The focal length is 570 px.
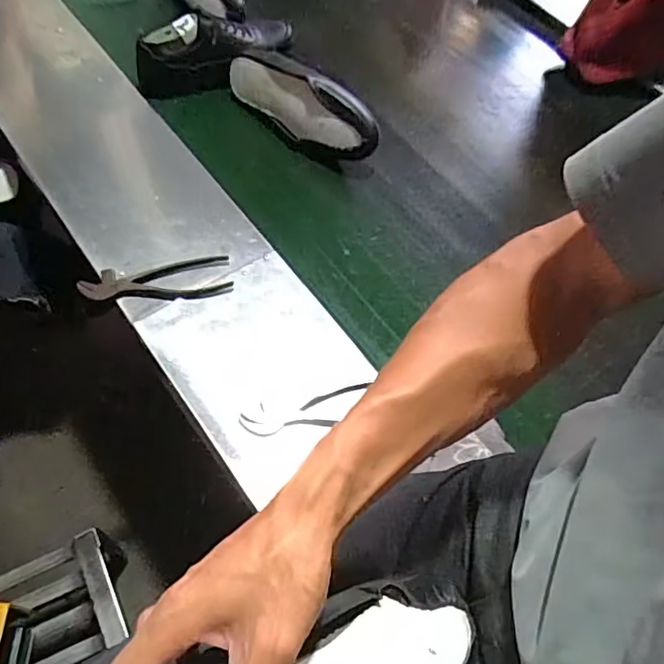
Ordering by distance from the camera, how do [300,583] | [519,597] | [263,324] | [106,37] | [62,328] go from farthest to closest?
[106,37], [62,328], [263,324], [519,597], [300,583]

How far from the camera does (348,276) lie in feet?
2.711

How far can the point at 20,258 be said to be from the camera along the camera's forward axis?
1.003 meters

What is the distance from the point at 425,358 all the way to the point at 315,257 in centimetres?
50.5

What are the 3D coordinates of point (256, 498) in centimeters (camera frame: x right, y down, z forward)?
(-8.8, 19.3, 62.8)

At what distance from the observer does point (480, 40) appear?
1.201m

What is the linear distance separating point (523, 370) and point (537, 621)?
0.516 feet

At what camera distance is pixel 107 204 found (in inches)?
32.43

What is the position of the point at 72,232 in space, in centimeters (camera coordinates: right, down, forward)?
(-37.4, -13.9, 80.1)

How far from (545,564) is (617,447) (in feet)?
0.285

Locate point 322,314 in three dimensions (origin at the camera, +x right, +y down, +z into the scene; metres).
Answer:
(-0.016, -0.019, 0.769)

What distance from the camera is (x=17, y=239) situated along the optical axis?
99.7 centimetres

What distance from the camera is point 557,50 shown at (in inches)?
45.20

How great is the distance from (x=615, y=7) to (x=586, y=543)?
107.1 cm

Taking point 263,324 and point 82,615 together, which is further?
point 82,615

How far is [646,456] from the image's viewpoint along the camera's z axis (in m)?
0.318

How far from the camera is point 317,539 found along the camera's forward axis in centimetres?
28.1

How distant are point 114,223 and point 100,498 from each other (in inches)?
32.03

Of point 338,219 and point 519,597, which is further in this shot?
point 338,219

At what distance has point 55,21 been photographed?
1.045m

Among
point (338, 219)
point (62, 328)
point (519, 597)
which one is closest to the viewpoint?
point (519, 597)

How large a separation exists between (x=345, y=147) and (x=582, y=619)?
74.3 centimetres
